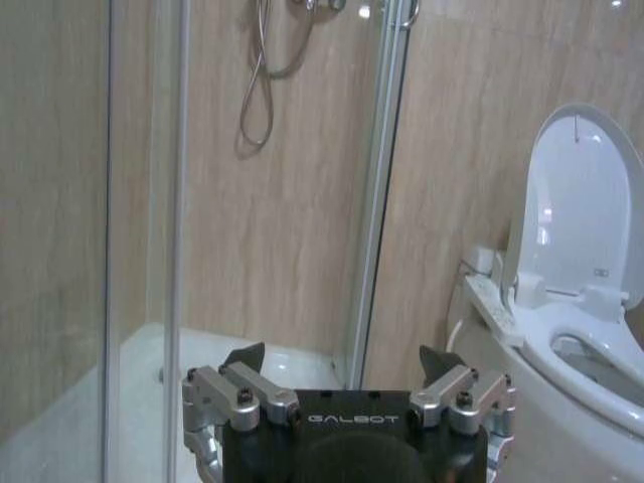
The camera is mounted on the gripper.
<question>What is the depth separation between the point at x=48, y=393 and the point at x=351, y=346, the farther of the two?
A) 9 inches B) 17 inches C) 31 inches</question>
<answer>B</answer>
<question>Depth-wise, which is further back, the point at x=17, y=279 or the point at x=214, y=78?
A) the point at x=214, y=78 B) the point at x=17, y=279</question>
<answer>A</answer>
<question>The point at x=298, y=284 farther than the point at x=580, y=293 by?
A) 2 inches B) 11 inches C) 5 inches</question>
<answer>B</answer>
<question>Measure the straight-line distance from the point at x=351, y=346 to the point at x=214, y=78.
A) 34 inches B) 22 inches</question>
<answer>A</answer>
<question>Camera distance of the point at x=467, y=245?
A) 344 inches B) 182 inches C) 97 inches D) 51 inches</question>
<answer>D</answer>
